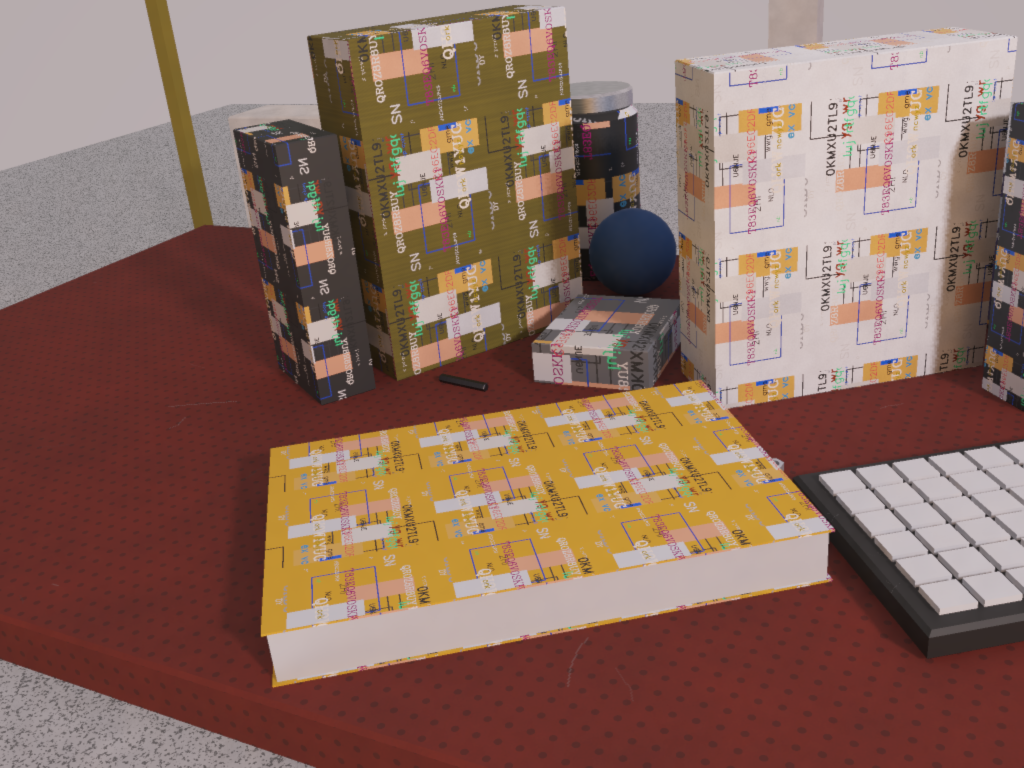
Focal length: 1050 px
Distance of the point at (520,15) relative to the box at (306,256) (inches)?
8.2 in

Say the depth of the box at (306,256). (in inches)
25.1 in

Does the camera see the point at (716,342) at a greater distance than the book at (523,529)?
yep

What's the distance to the point at (1017,392) from the camera position (inches)?
23.2 in

Estimate the distance between the camera and the point at (258,478). (in inches)
23.4 in

Find the distance between the point at (445,328) and the camera. (in inches)
28.0 in

How much farther away does the point at (520,15) sit than the point at (792,711) (inches)?
11.0 in

